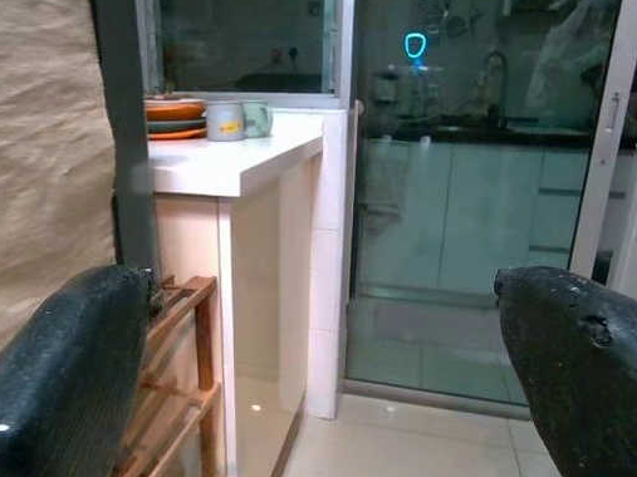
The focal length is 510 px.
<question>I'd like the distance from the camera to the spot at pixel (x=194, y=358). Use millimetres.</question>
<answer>Somewhere near 753 millimetres.</answer>
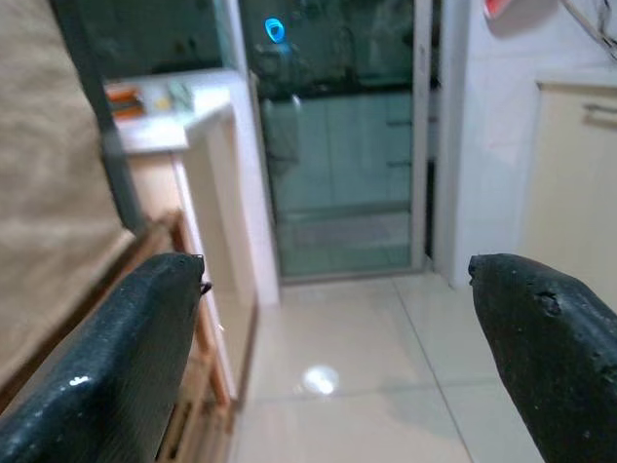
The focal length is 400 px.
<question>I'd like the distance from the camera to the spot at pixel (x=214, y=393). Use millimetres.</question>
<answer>Somewhere near 937 millimetres.</answer>
